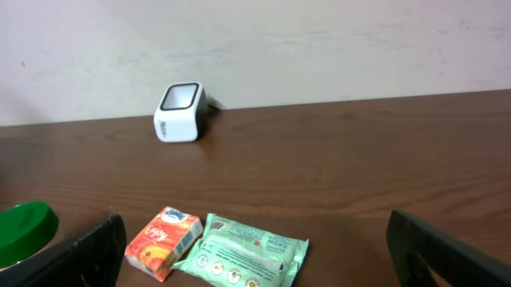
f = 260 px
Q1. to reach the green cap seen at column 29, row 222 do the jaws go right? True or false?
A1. False.

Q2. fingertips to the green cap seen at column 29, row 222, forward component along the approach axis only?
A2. For the fingertips to be even with the green cap seen at column 29, row 222, the arm must advance 4.9 inches.

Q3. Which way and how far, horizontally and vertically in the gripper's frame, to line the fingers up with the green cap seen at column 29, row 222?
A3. The in-plane displacement from the gripper axis to the green cap seen at column 29, row 222 amounts to 8.7 inches left and 4.2 inches down.

